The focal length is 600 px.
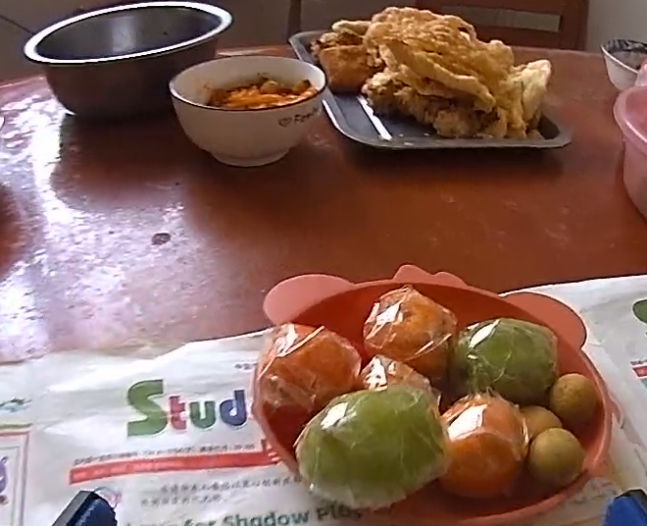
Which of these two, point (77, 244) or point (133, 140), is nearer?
point (77, 244)

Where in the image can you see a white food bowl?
(249, 107)

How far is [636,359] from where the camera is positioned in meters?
0.302

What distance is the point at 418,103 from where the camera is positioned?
1.633 feet

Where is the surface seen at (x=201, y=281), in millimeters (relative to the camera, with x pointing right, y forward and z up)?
(-70, 342, -10)

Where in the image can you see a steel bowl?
[126, 48]

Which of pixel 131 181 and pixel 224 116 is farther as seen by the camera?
pixel 131 181

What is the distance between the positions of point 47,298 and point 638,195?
418 mm

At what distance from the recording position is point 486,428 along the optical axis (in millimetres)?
215

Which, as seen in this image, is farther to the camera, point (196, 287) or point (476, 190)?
point (476, 190)

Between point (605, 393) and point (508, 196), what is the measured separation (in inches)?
8.35

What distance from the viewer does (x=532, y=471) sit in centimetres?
21.6

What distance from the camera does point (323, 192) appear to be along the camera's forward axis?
42.2 cm

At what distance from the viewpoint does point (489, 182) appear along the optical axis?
0.447 meters

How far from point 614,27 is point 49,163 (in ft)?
3.783

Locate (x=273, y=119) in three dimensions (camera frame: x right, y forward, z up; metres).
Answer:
(-0.034, 0.401, 0.097)

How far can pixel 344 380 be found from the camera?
0.743 feet

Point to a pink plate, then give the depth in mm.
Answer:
(582, 470), 218 mm

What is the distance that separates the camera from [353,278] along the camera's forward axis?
348mm

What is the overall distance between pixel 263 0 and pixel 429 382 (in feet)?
3.704
